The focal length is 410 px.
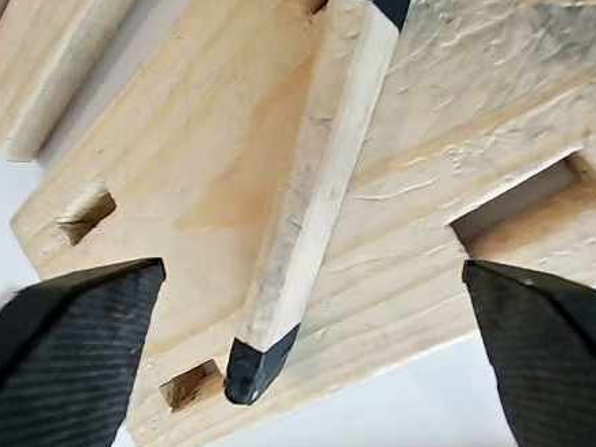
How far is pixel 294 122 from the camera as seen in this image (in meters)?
0.125

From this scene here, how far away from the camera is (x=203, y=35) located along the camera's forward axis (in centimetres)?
13.4

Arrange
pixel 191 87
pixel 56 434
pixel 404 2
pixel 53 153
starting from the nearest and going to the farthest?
1. pixel 56 434
2. pixel 404 2
3. pixel 191 87
4. pixel 53 153

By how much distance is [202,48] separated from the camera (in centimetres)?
13.5

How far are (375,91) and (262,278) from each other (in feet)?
0.192

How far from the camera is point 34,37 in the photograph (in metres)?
0.172

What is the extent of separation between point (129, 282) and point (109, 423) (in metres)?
0.025

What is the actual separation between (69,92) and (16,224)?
0.211 ft

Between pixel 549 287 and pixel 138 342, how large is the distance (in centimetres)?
7.8

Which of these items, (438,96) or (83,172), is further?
(83,172)

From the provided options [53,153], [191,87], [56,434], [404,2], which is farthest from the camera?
[53,153]

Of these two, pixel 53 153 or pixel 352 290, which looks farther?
pixel 53 153

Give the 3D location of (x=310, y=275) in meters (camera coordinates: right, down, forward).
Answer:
(0.004, 0.016, 0.123)

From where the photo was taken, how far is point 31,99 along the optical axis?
0.592ft

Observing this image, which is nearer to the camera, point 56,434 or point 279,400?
point 56,434

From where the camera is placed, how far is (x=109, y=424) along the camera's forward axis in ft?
0.240

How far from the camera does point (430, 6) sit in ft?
0.344

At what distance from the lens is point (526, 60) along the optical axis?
3.84 inches

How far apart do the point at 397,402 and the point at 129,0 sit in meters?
0.185

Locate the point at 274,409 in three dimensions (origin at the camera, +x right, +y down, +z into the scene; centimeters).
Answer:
(-0.9, 6.8, 14.7)

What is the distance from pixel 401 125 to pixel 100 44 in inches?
5.22

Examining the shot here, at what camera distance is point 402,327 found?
4.77 inches

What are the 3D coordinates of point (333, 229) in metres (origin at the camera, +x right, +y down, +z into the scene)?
(0.011, 0.002, 0.125)
